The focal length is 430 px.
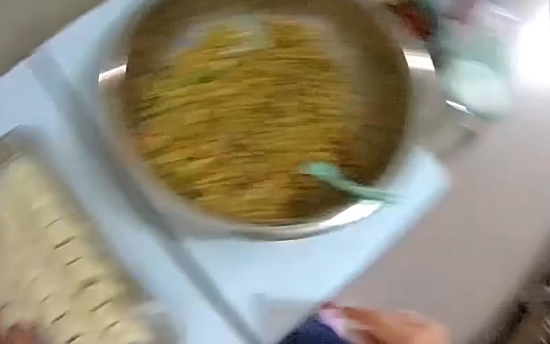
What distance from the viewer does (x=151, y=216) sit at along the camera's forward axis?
0.480m

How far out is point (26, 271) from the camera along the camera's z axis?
42.7 centimetres

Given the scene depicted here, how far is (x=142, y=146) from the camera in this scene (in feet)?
1.585

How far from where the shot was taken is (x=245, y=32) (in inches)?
22.25

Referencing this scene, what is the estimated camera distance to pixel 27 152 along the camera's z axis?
459mm
